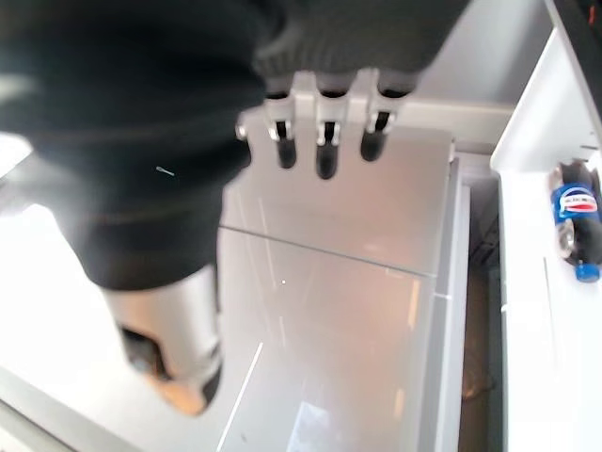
Distance from camera to point x=134, y=59: does it exceed 7 cm?
A. No
B. Yes
A

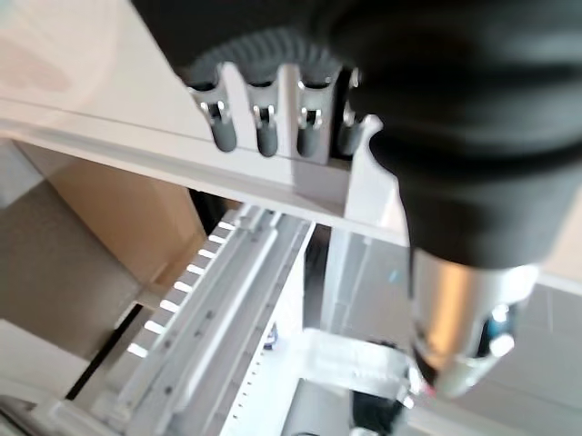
Distance from camera to point x=190, y=280: does it exceed 20 cm?
A. Yes
B. No
A

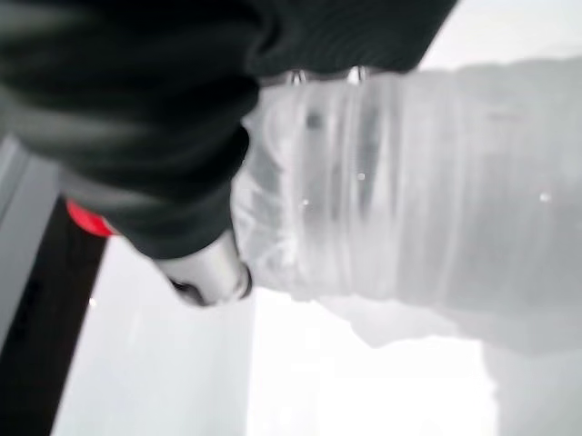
Distance from camera to point x=239, y=34: does it exceed 8 cm?
A. Yes
B. No
B

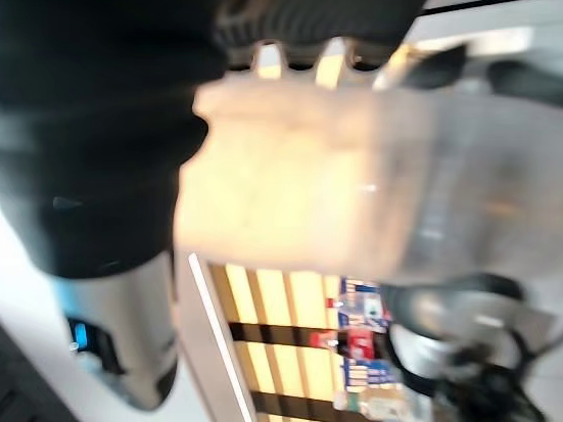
Distance from camera to point x=495, y=150: does it exceed 6 cm?
A. Yes
B. No
A

